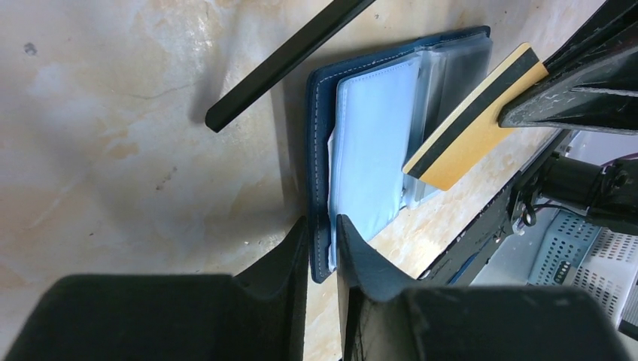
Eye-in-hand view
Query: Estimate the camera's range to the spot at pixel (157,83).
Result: In this image, the depth of the spot at pixel (157,83) is roughly 9.0cm.
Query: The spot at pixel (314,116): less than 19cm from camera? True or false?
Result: True
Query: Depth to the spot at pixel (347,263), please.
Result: In camera coordinates, the spot at pixel (347,263) has a depth of 9.2cm.
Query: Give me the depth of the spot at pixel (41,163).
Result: The range from the camera to the spot at pixel (41,163) is 7.9cm.
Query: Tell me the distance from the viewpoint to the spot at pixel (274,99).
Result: Looking through the camera, the spot at pixel (274,99) is about 11.9cm away.
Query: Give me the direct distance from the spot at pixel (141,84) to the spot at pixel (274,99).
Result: The distance separating the spot at pixel (141,84) and the spot at pixel (274,99) is roughly 4.4cm.
